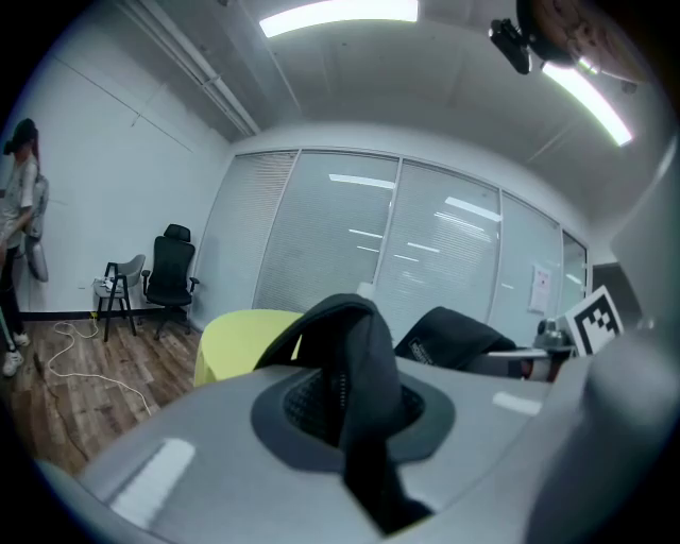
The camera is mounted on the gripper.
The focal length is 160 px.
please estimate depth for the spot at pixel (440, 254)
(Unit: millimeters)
1238
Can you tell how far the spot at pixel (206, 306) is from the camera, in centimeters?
158.1
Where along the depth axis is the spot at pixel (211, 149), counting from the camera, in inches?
59.1
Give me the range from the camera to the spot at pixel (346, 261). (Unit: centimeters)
135.4
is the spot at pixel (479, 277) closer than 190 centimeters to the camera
yes
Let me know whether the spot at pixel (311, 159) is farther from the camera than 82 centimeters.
yes
